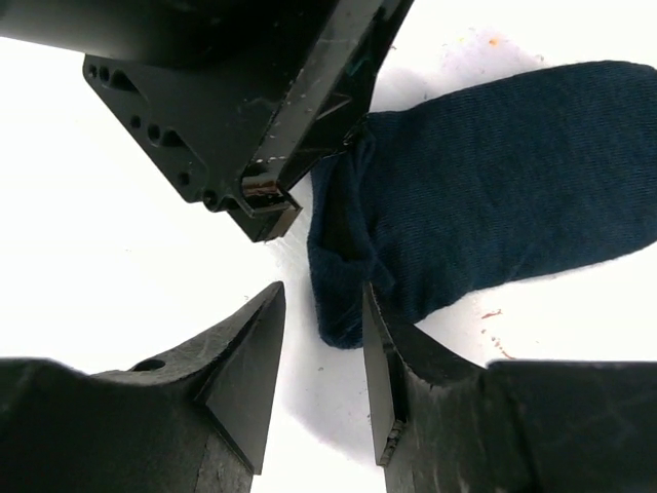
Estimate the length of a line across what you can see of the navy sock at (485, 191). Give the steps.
True size ≈ 8.0 cm
Edges: (459, 92), (509, 280)
Size in pixels = √((509 - 459)² + (280 - 92)²) = 195 px
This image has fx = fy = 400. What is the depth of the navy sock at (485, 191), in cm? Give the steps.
Distance from the camera = focal length × true size / size in pixels = 400 × 8.0 / 195 = 16.4 cm
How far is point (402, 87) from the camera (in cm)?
17.5
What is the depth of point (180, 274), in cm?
17.5
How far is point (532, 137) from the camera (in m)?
0.165
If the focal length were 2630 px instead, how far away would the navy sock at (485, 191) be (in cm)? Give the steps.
Distance from the camera = focal length × true size / size in pixels = 2630 × 8.0 / 195 = 107.9 cm
